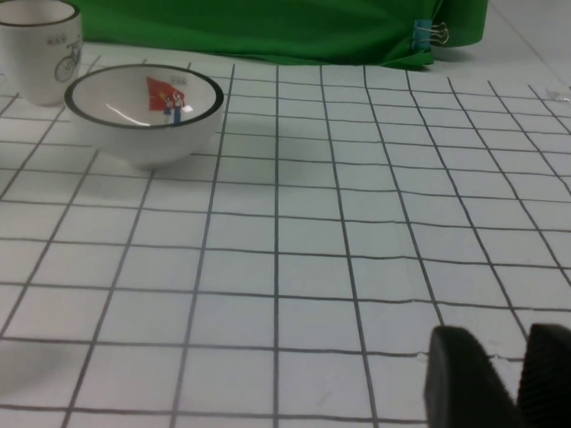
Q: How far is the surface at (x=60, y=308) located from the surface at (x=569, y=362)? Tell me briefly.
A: Straight line: 27.9 cm.
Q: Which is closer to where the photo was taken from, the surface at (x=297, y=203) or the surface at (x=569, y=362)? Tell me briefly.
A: The surface at (x=569, y=362).
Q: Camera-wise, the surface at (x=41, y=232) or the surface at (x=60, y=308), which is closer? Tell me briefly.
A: Going with the surface at (x=60, y=308).
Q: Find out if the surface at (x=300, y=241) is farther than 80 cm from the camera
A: No.
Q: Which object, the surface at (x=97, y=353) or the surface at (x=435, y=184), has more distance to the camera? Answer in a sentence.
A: The surface at (x=435, y=184) is deeper.
